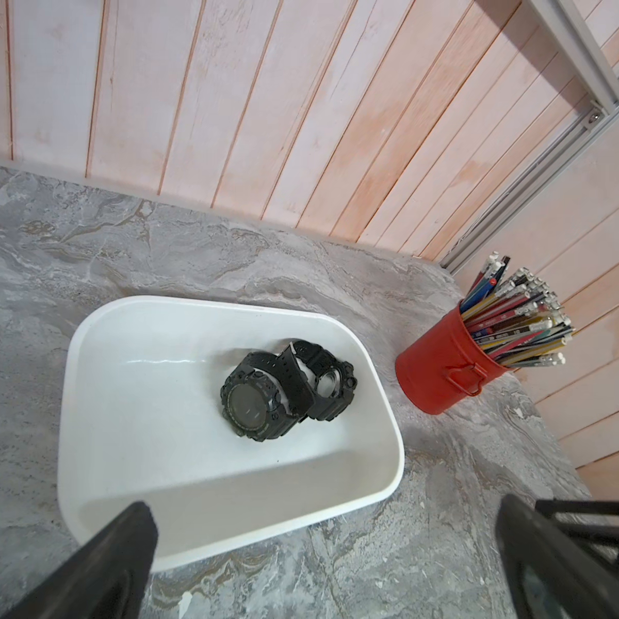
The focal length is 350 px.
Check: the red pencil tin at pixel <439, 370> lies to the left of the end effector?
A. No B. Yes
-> A
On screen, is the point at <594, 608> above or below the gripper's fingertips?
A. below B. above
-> A
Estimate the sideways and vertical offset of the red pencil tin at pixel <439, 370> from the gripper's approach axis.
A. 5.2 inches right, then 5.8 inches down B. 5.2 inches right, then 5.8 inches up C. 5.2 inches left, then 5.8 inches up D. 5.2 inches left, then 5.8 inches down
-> A
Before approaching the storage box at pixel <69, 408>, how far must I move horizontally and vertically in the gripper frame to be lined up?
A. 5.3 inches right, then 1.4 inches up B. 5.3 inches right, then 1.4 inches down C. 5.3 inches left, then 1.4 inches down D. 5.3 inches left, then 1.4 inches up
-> C
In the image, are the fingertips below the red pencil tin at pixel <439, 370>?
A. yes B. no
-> A
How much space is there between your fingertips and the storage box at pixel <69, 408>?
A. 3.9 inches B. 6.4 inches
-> B
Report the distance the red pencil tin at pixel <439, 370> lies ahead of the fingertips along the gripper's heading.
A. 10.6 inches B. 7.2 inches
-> A
